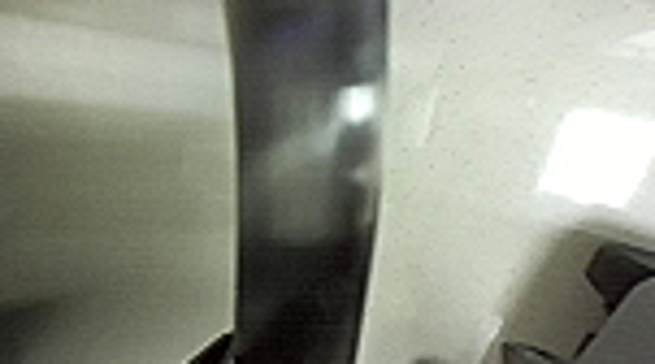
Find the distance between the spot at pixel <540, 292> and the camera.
74.6 centimeters
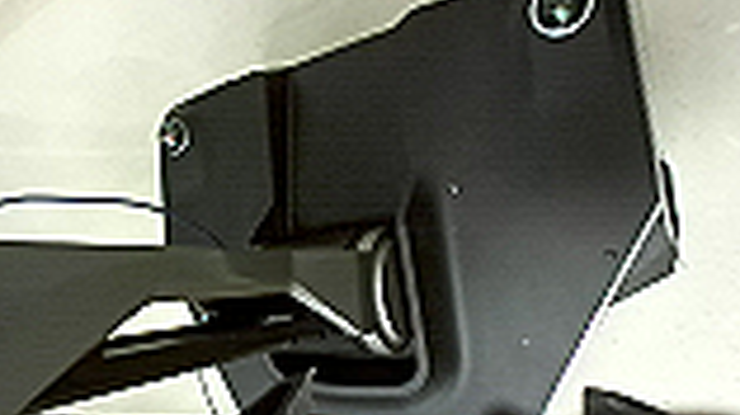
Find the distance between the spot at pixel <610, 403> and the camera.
10.5 centimeters
